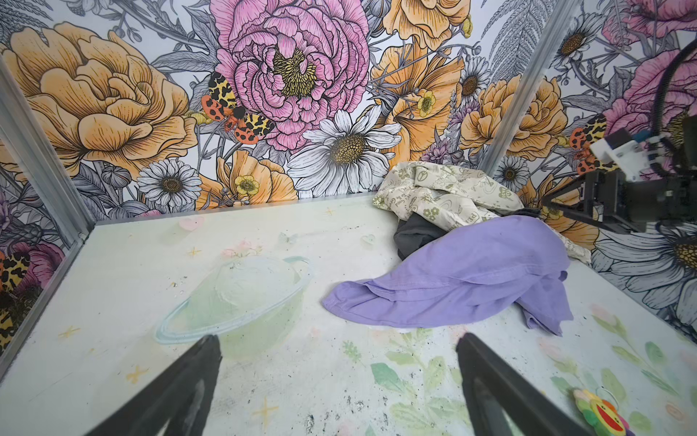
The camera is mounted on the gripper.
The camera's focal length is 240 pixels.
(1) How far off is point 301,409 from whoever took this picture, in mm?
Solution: Roughly 326 mm from the viewpoint.
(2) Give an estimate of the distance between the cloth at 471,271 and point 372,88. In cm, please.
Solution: About 45.6 cm apart.
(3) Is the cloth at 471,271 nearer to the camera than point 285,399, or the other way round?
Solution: Point 285,399 is closer.
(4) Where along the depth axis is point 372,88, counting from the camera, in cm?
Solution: 61.7 cm or so.
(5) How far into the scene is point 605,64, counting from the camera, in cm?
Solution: It's 60.4 cm away.
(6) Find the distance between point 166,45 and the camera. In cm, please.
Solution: 44.8 cm, roughly.
